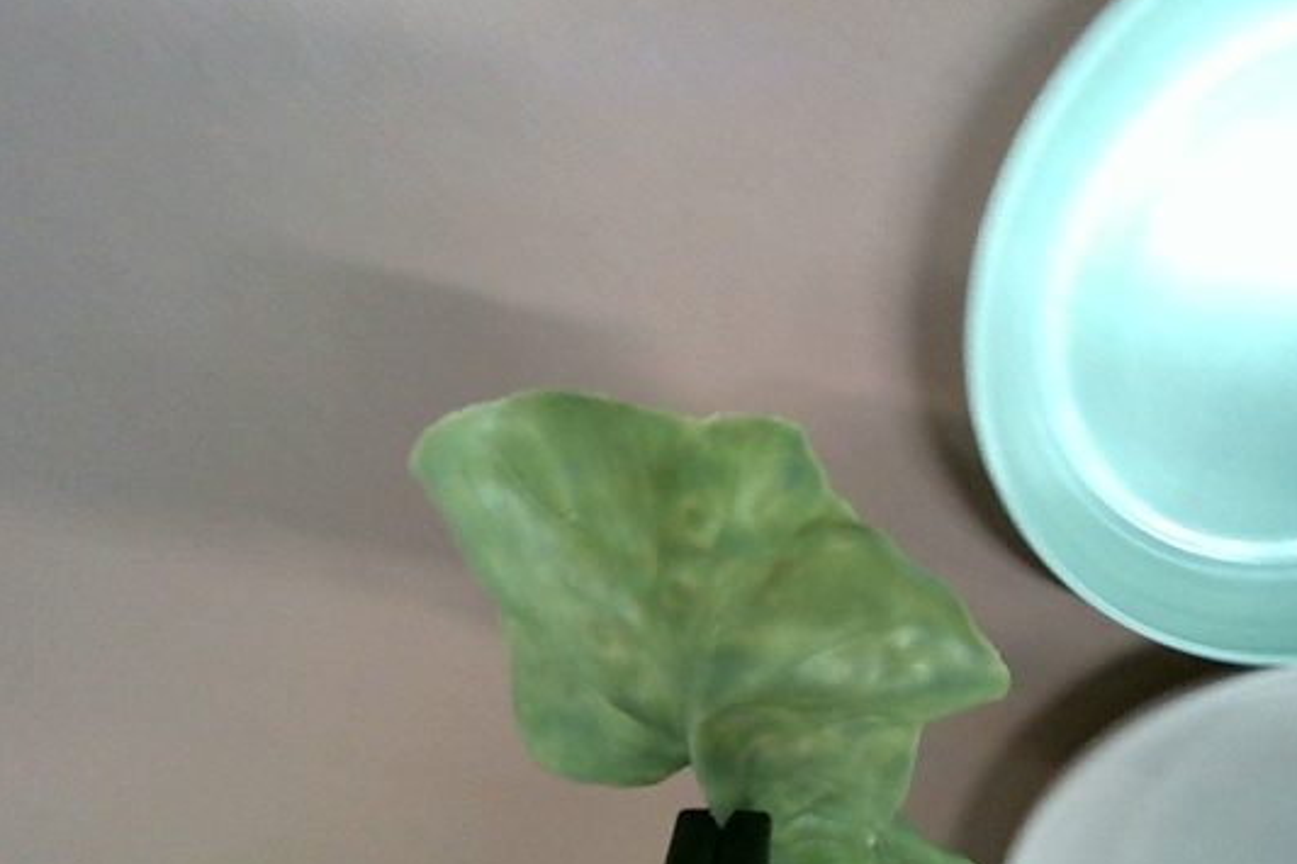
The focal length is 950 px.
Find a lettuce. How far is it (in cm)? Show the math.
Pixel: (706, 614)
Edges: (417, 449), (918, 741)
Size in the image = √((918 - 417)² + (741 - 449)²) = 580 px
Actual size ≈ 9.5 cm
Depth = focal length · actual size / size in the image = 950 · 9.5 / 580 = 15.6 cm
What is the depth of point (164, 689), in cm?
30.7
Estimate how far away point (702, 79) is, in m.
0.235
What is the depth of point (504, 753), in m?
0.317
